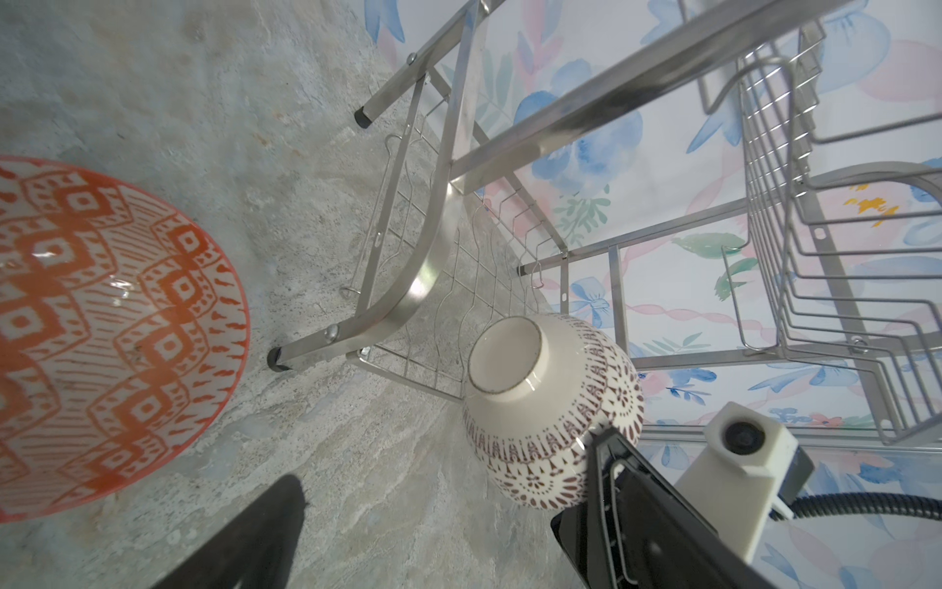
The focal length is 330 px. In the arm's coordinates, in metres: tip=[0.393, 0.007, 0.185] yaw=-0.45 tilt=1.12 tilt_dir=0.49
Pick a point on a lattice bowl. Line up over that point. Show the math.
Lattice bowl: at (553, 408)
Where the gripper would land: (233, 461)
Error right in the image ≈ 0.080 m
Error up in the image ≈ 0.024 m
Image right, in the arm's axes = (cos(yaw), sin(yaw)) = (cos(-0.45), sin(-0.45)) = (0.900, -0.435)
Image up, in the arm's axes = (-sin(yaw), cos(yaw)) = (0.435, 0.900)
Move = error right * image right + error up * image up = 0.080 * (0.900, -0.435) + 0.024 * (0.435, 0.900) = (0.082, -0.013) m
New position = tip + move = (0.393, 0.007) + (0.082, -0.013) = (0.475, -0.006) m
Distance to move = sqrt(0.082^2 + (-0.013)^2) = 0.083 m
Already lined up (within 0.02 m)? 0.083 >= 0.02, so no
